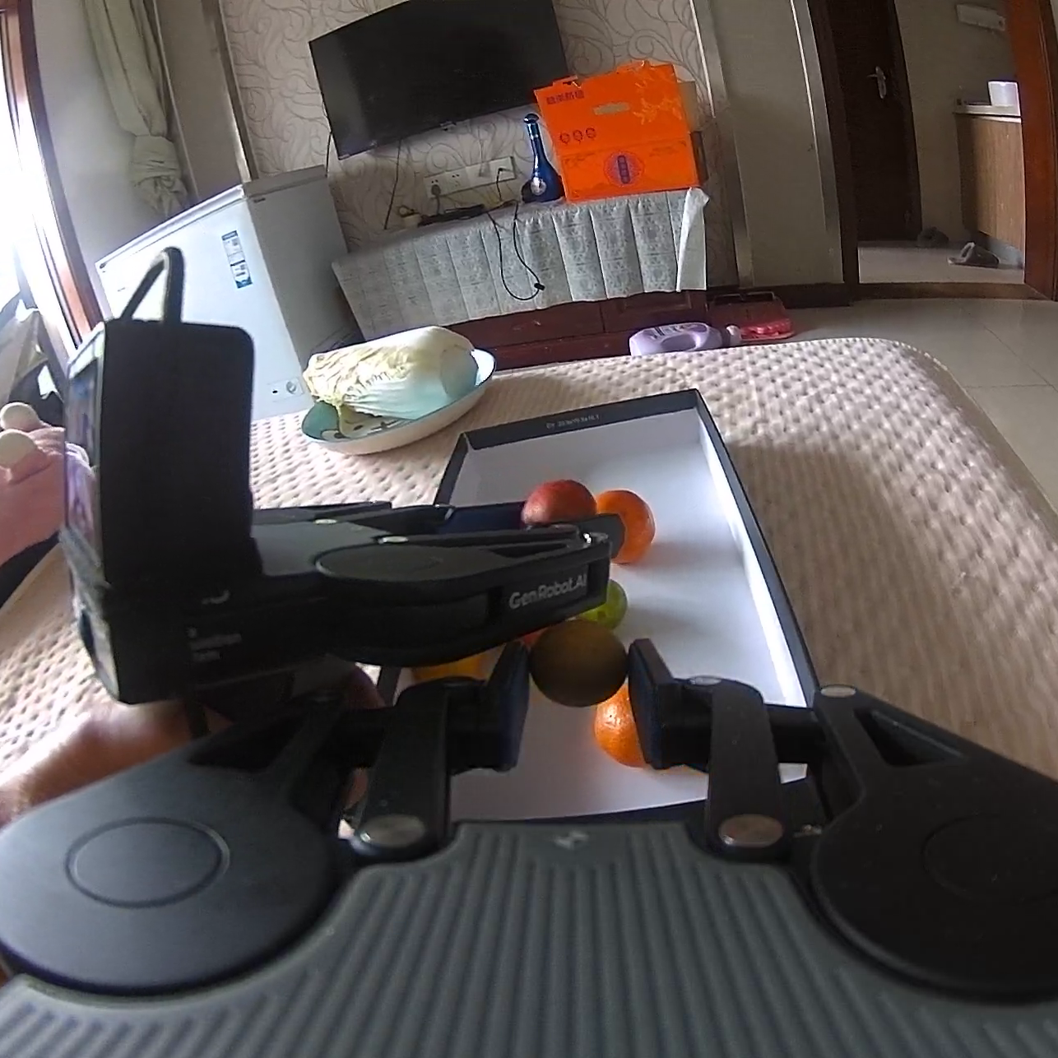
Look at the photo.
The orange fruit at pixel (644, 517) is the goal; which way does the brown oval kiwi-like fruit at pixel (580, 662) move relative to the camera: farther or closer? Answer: farther
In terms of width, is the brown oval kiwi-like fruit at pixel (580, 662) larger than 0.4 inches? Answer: yep
